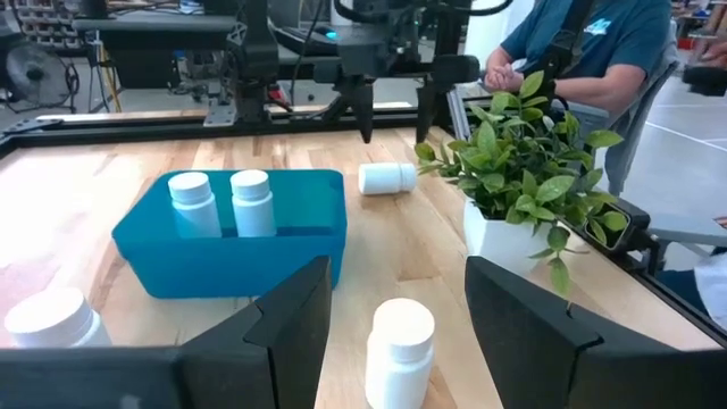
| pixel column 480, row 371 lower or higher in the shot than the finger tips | lower |
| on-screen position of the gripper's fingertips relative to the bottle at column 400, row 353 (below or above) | above |
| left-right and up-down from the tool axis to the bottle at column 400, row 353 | 0.3 inches right, 3.6 inches down |
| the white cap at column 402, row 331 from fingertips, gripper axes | 0.4 inches right, 3.2 inches down, 3.0 inches forward |
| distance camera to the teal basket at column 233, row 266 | 11.8 inches |
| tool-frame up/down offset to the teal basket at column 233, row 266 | 3.6 inches down |
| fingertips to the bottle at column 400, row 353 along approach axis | 2.7 inches |
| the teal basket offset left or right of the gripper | 4.7 inches left |
